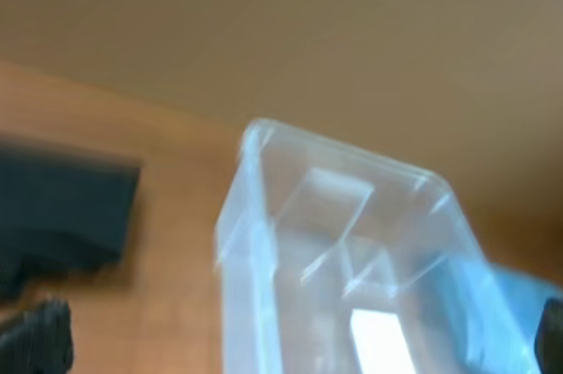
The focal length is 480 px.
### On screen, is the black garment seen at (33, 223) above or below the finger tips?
above

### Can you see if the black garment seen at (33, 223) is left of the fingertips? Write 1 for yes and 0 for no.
1

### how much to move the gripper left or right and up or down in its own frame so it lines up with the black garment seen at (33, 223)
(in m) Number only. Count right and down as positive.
-0.23, 0.16

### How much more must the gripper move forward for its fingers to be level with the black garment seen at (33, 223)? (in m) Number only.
0.26

